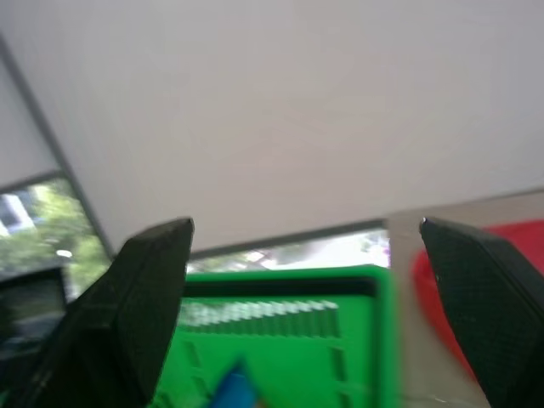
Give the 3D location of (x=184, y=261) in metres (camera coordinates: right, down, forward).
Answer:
(-0.024, 0.015, 0.093)

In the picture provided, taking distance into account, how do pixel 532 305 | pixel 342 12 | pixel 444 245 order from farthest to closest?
pixel 342 12 > pixel 444 245 > pixel 532 305

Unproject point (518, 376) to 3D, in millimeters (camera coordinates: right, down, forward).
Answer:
(47, 33, 63)

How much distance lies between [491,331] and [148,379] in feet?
0.237

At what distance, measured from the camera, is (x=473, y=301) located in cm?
7.6

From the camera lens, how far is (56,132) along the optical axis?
0.755 m

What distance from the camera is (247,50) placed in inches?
24.07

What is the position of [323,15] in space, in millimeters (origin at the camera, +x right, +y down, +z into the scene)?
(90, -332, 580)

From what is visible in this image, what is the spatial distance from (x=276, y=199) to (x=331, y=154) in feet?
0.501

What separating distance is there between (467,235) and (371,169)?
625 millimetres

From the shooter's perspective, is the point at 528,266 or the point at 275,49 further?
the point at 275,49

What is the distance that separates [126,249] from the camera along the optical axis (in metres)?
0.074

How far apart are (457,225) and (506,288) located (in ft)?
0.102

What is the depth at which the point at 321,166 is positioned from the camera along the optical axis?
0.686 m

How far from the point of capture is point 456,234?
0.083 metres

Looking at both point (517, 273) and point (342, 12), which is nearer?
point (517, 273)

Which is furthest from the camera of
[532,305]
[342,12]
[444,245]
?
[342,12]

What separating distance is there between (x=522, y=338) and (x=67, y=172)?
3.002 ft

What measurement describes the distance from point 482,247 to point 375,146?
24.47 inches

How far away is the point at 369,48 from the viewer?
0.590 meters

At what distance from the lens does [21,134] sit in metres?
0.768

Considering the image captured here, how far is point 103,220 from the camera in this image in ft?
2.711
